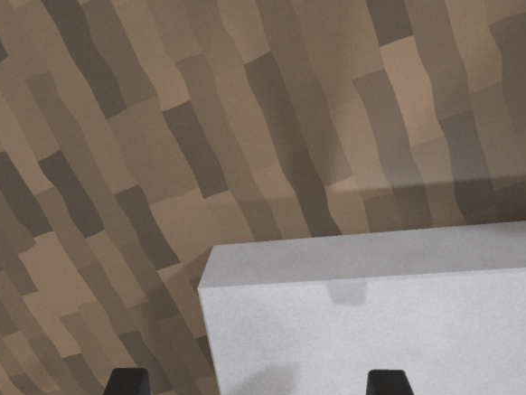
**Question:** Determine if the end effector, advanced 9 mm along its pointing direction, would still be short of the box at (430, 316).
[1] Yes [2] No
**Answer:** [1] Yes

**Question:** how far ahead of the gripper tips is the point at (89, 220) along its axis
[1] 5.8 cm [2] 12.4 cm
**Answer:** [1] 5.8 cm

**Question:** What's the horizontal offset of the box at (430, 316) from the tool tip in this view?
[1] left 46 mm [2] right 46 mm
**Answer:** [2] right 46 mm

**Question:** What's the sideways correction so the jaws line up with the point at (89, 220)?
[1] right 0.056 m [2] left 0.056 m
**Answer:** [2] left 0.056 m

